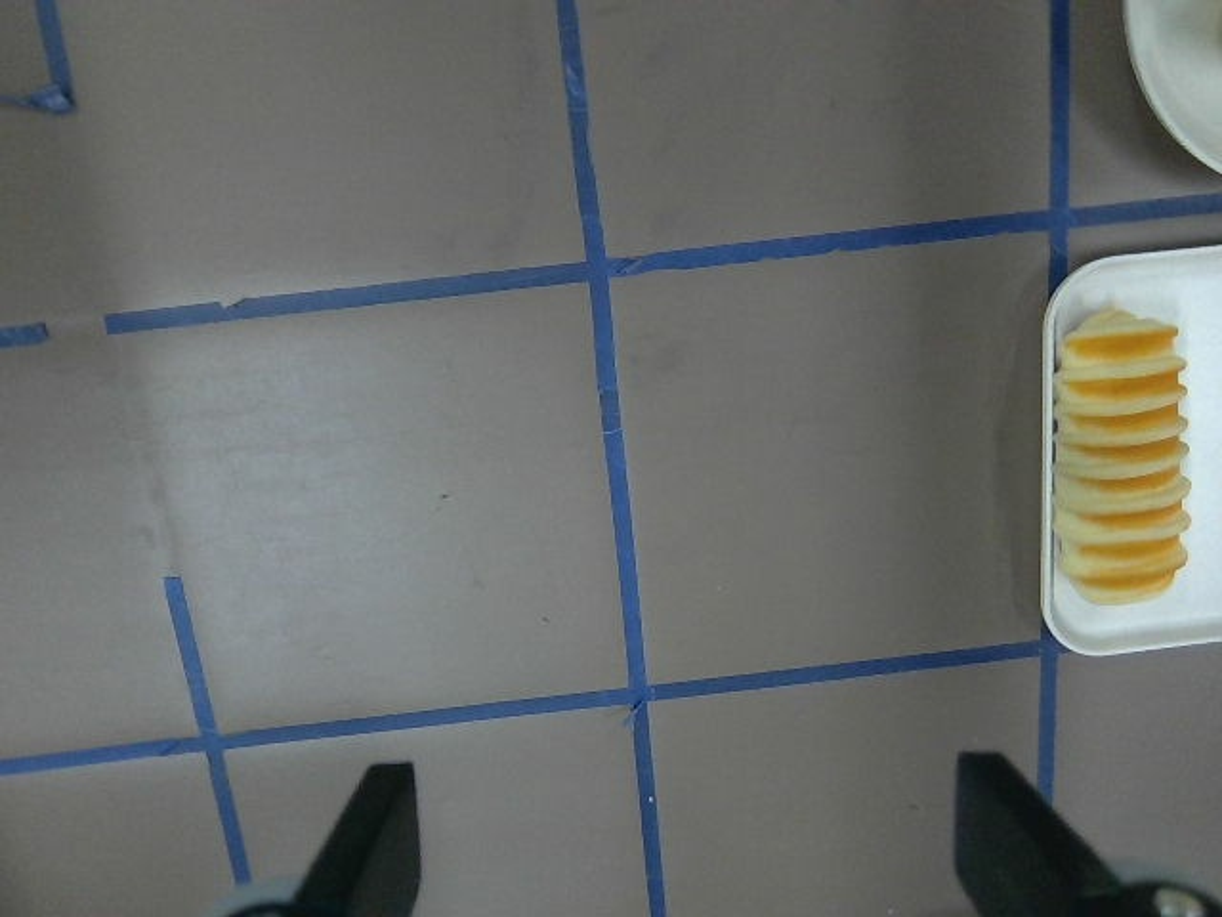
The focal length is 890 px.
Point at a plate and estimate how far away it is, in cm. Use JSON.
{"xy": [1173, 287], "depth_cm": 46.3}
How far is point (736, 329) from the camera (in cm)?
46.2
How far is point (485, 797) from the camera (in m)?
0.522
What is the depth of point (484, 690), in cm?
50.6
